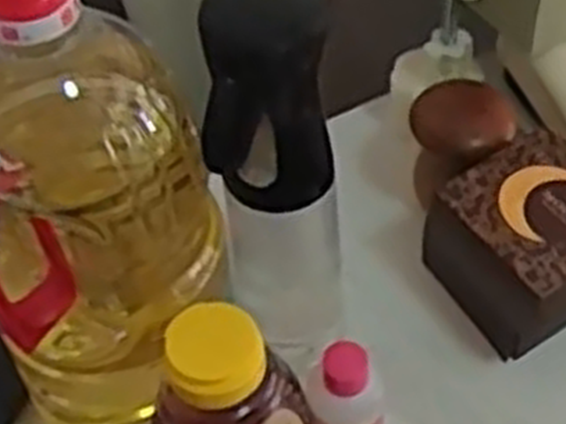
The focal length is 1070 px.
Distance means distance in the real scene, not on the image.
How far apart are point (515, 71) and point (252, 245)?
0.253 metres

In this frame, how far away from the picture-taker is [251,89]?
43.7 centimetres

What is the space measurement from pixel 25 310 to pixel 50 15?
153 millimetres

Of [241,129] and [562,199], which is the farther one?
[562,199]

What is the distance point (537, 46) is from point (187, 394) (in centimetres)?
31.3

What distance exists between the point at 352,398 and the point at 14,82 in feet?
0.689

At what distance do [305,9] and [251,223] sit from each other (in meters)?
0.127

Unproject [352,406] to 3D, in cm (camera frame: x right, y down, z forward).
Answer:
(3.4, 9.4, 51.4)

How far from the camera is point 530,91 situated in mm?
694

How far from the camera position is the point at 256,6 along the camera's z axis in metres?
0.444

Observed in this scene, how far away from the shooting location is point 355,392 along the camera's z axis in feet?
1.648

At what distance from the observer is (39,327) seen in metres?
0.486

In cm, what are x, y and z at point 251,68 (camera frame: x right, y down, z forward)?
(-1.3, -5.8, 43.4)

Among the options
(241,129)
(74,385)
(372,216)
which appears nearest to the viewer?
(241,129)

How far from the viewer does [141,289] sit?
47.0cm

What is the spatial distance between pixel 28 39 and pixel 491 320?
0.979 ft

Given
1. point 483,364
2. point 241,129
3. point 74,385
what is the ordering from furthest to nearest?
point 483,364
point 74,385
point 241,129

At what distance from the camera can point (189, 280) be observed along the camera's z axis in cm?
48.4

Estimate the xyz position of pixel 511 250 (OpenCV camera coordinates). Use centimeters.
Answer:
(11.6, 2.0, 53.6)

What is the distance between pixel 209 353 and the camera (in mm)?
435

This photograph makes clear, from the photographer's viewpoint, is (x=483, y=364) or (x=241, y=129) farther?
(x=483, y=364)

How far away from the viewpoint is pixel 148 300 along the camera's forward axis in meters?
0.473

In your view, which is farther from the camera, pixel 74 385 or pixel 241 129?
pixel 74 385
